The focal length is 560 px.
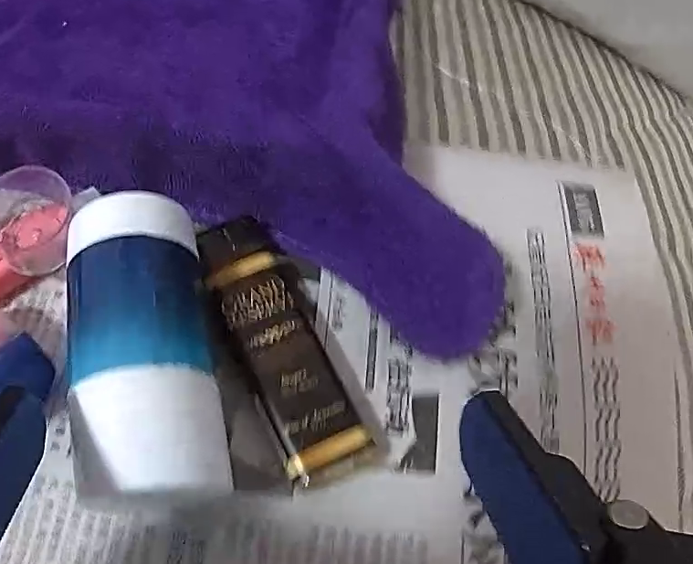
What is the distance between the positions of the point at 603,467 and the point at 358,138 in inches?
4.55

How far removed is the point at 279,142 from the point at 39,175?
71 millimetres

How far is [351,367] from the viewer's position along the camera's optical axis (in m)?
0.154

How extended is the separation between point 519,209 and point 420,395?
0.241 feet

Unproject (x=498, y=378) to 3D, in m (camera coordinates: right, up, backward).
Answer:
(0.044, -0.028, -0.155)

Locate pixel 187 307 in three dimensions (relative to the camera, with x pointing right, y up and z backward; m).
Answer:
(-0.036, -0.006, -0.125)

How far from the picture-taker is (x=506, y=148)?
205 mm

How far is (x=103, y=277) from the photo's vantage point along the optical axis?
0.399ft

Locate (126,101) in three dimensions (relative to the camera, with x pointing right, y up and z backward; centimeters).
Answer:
(-8.0, 6.7, -18.8)

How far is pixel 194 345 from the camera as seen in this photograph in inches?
4.77

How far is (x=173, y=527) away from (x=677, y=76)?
292mm

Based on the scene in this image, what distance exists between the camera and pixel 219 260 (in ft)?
0.510

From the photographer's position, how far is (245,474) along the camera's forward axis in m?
0.135

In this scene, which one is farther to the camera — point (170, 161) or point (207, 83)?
point (207, 83)

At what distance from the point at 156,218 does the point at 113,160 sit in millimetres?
34

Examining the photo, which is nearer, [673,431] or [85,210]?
[85,210]

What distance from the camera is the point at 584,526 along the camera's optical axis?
2.89 inches

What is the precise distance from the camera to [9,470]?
84 millimetres

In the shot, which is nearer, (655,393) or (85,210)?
(85,210)

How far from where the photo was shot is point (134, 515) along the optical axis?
4.92 inches

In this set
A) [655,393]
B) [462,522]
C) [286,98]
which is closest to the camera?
[462,522]

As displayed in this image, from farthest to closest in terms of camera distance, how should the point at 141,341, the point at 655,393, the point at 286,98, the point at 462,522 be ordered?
the point at 286,98 → the point at 655,393 → the point at 462,522 → the point at 141,341

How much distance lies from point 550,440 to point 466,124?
0.122 m
